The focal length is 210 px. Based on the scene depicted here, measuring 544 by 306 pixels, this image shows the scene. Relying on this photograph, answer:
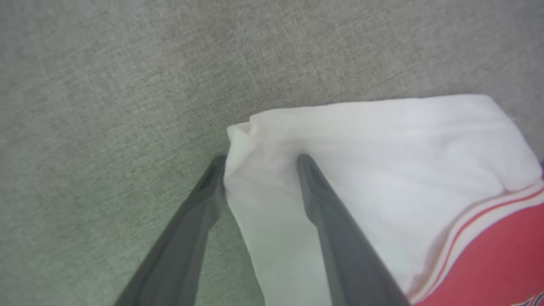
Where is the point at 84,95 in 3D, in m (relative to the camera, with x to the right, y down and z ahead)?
(-0.071, -0.019, 0.076)

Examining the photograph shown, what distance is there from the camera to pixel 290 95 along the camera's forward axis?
0.281 feet

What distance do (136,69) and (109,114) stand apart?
2.0 centimetres

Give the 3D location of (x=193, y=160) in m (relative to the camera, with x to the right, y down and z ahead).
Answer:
(-0.032, 0.006, 0.085)

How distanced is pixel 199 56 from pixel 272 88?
1.17 inches

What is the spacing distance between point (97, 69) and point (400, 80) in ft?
0.398

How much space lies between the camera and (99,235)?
0.088 meters

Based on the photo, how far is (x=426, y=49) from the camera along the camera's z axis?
0.085 m

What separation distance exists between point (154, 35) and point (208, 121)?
0.118 ft

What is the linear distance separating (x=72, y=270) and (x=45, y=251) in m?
0.014

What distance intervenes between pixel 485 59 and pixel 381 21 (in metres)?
0.053

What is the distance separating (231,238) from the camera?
9.8 cm

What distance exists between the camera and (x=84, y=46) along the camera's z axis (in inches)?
2.88

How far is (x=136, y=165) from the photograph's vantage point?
3.27 inches

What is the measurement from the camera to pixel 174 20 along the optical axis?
7.4 centimetres

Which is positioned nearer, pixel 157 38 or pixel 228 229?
pixel 157 38

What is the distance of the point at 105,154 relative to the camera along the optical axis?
3.20 inches

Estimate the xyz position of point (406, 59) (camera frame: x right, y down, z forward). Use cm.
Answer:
(5.6, -3.6, 8.5)

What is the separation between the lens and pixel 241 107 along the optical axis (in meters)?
0.084
